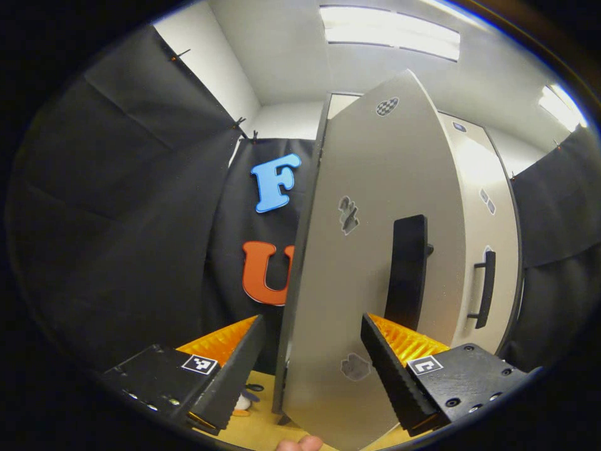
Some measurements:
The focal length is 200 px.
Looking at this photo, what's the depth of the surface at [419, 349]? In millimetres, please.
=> 76 millimetres.
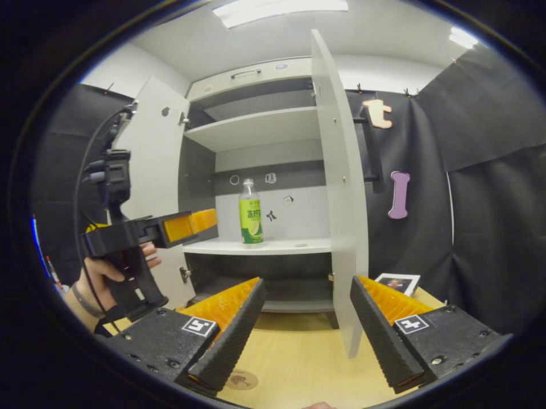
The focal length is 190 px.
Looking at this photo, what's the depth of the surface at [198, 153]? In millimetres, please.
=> 675 millimetres.
